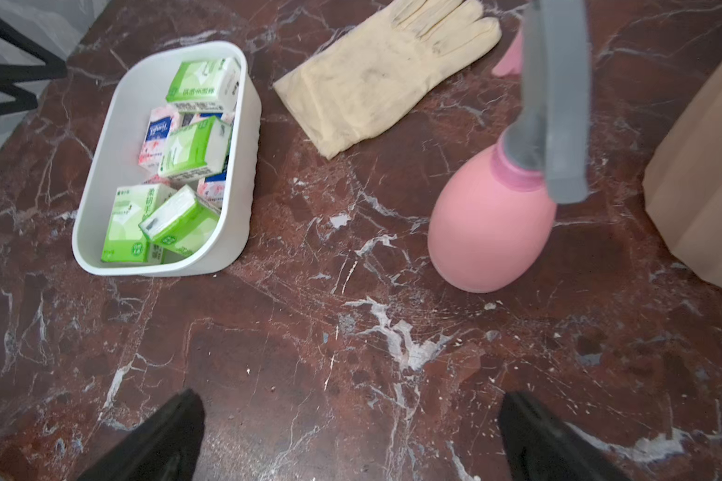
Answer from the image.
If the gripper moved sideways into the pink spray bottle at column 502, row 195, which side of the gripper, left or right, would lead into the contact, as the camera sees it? right
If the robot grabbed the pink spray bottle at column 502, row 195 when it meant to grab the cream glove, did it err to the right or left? right
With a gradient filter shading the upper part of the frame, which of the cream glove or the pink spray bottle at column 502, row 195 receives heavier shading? the cream glove
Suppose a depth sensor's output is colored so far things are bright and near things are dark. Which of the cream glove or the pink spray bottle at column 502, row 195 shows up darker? the pink spray bottle
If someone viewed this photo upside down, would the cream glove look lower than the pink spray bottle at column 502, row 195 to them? yes
